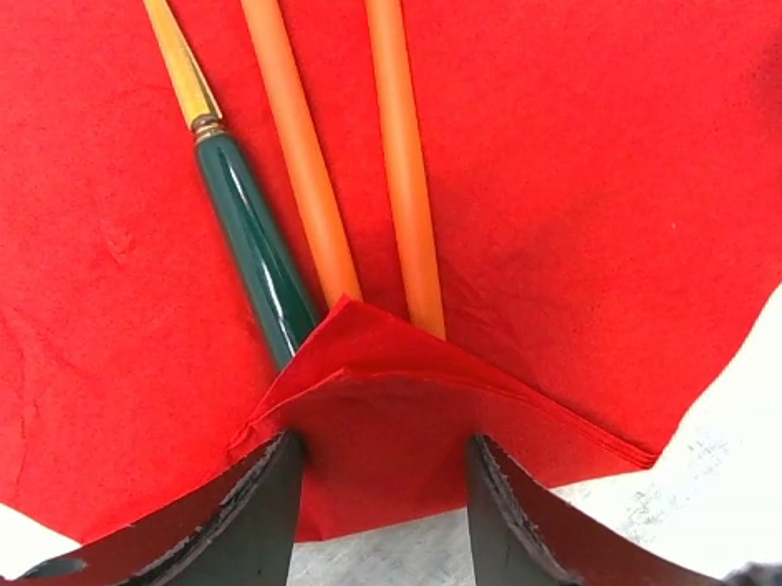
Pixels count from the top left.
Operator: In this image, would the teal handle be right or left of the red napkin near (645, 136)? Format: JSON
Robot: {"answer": "left"}
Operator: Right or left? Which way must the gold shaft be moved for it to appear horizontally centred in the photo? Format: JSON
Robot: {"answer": "right"}
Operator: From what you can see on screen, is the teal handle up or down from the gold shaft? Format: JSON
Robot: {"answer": "down"}
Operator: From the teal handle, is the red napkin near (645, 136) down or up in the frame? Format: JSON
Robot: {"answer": "up"}
